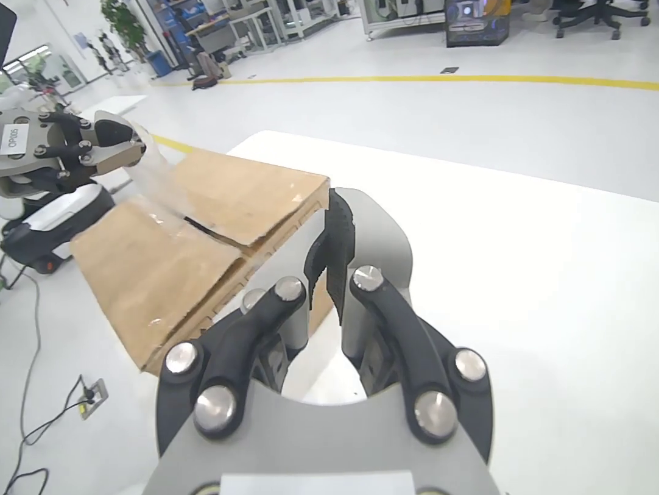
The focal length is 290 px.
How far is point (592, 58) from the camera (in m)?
1.785
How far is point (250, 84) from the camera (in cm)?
352.2
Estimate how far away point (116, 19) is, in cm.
511.4
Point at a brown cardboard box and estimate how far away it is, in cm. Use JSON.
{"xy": [160, 281], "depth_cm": 27.7}
